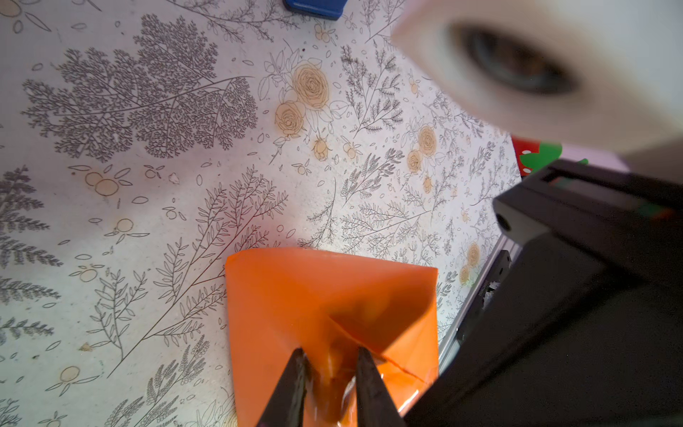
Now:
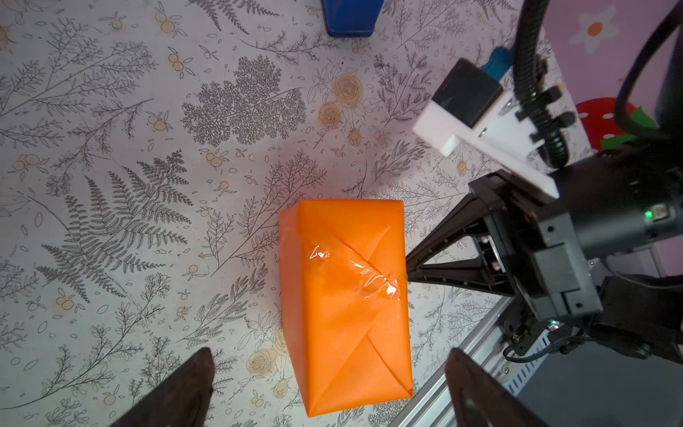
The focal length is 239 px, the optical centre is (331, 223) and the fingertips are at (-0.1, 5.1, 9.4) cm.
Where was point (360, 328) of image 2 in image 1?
out of view
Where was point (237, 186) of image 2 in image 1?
[150, 224]
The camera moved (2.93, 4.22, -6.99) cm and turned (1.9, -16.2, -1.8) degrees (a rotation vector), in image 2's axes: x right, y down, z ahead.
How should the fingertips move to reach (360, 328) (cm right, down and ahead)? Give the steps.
In image 1: out of view, so can't triangulate
Depth by eye ≈ 15.9 cm
Right of the camera ≈ 2.0 cm
Down from the camera ≈ 6.5 cm
Offset = (right, down, depth) - fingertips = (2.0, 6.5, 15.9) - (-0.1, 5.1, 9.4) = (2.1, 1.4, 6.5) cm
Between the fingers? no
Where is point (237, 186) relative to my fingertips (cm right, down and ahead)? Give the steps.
In image 1: (150, 224)
Lens distortion: small
With the camera's turn undone = (150, 224) rotated by (-1.9, 16.2, 1.8) degrees = (239, 227)
Disparity in y = 227 - 186 = 41 px
Pixels from centre = 227 - 223 = 4 px
Depth = (focal length × move down - pixels from centre × move ahead) / disparity = (239 × 4.22 - 4 × (-6.99)) / 41 = (1008.58 - (-27.96)) / 41 = 1036.54 / 41 = 25.3 cm
Right of the camera ≈ -10.0 cm
Down from the camera ≈ -3.7 cm
Offset = (right, down, depth) - fingertips = (-10.0, -3.7, 25.3) - (-0.1, 5.1, 9.4) = (-9.9, -8.8, 15.9) cm
Between the fingers? no
